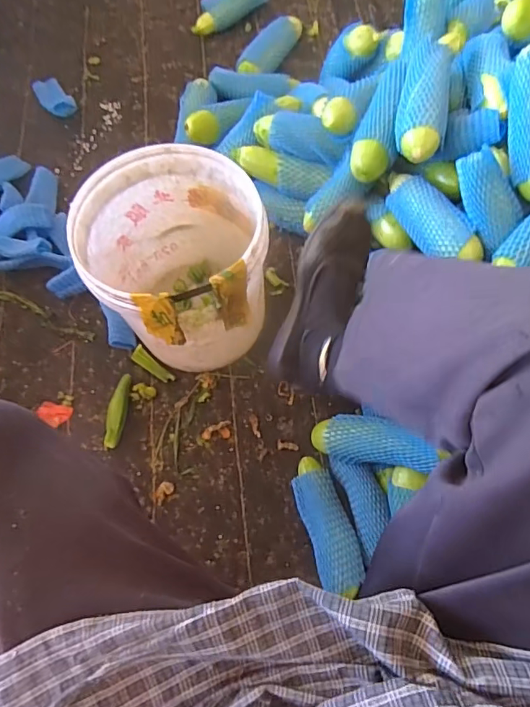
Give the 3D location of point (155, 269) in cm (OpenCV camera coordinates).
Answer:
(-19.0, -14.4, 89.9)

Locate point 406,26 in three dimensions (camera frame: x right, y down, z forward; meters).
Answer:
(0.242, -0.549, 0.868)

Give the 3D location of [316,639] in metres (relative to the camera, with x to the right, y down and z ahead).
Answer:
(0.035, 0.198, 0.330)

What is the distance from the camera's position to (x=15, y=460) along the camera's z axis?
14.62 inches

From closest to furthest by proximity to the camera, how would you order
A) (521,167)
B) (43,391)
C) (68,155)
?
(521,167), (43,391), (68,155)

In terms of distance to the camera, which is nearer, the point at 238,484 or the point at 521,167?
the point at 521,167

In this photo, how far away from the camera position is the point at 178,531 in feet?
2.42

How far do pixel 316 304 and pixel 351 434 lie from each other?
0.20 meters

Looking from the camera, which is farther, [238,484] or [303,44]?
[303,44]

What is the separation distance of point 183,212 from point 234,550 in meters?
0.53

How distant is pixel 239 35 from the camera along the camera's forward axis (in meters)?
1.22

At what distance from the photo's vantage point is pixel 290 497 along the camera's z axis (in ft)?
2.46

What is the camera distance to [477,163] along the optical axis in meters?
0.67

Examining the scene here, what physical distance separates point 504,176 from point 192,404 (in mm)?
574

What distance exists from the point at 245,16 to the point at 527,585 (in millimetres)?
1343

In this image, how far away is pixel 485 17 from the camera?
944mm

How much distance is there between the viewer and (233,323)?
70.2cm

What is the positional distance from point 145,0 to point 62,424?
1.08m

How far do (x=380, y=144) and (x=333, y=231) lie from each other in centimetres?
24.6

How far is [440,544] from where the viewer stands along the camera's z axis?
12.30 inches

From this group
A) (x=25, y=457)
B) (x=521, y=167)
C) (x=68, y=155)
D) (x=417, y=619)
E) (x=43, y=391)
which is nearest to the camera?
(x=417, y=619)

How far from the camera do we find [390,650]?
29.8 centimetres

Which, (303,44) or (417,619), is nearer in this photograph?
(417,619)
